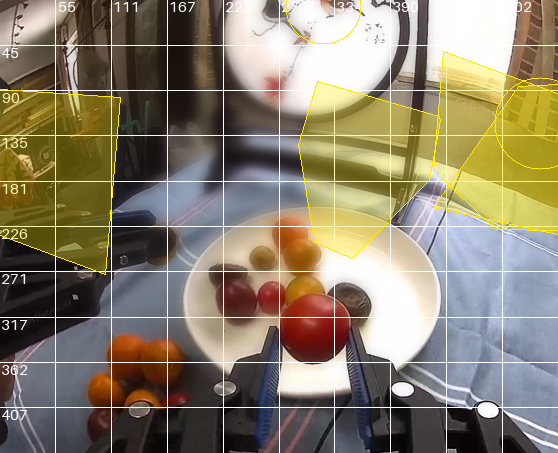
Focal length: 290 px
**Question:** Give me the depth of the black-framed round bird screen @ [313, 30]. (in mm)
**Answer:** 338

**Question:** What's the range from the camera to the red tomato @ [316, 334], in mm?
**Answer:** 106

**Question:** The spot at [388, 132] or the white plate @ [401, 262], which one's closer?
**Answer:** white plate @ [401, 262]

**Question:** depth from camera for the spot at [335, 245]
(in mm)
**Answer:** 345

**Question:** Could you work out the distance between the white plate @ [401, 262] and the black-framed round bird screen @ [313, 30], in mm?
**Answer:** 339

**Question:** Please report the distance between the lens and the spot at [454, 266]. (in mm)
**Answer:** 307

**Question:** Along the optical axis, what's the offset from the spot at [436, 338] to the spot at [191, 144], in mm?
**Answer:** 1033

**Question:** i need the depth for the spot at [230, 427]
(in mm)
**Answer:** 60

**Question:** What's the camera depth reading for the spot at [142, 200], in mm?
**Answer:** 508

